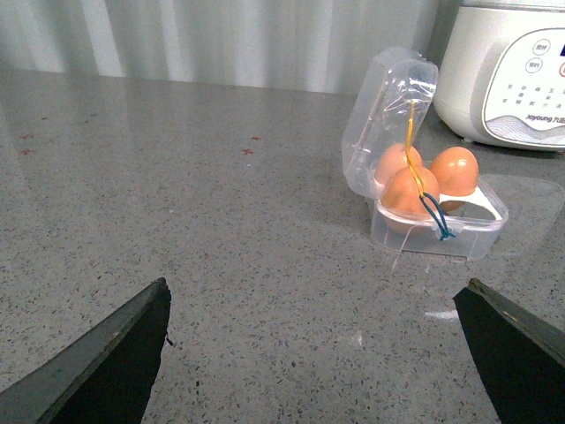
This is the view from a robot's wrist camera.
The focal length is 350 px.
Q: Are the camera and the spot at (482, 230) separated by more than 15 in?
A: No
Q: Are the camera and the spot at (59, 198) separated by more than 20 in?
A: No
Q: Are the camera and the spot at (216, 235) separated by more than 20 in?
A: No
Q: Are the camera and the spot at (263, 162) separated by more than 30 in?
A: No
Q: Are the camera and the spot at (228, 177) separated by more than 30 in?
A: No
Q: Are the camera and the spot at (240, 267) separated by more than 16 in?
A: No
